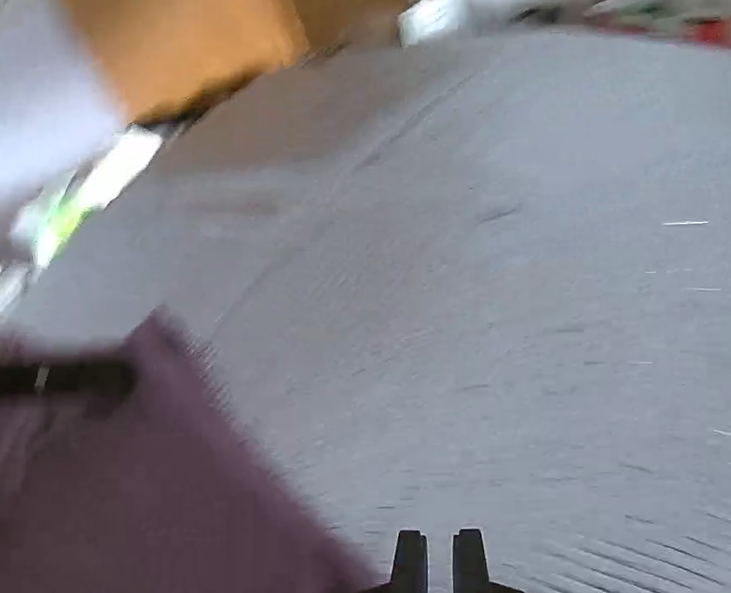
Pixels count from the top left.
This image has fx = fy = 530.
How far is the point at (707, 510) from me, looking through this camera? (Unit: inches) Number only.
5.0
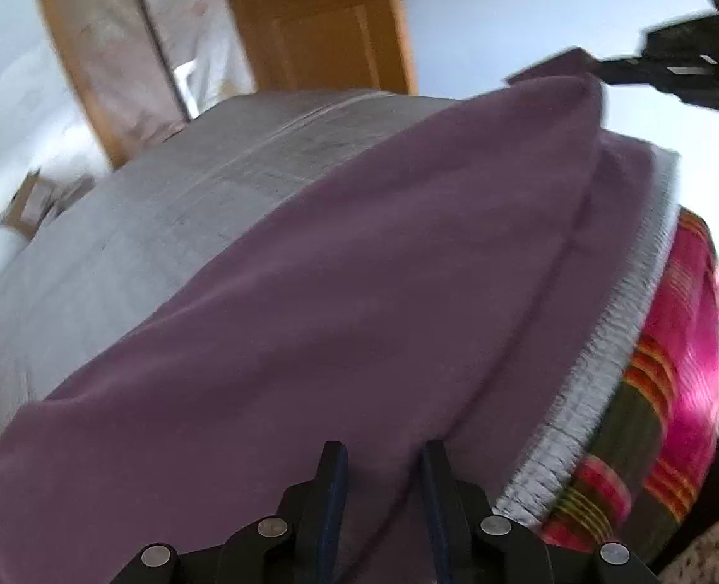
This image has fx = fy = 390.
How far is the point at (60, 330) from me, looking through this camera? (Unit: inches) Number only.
9.8
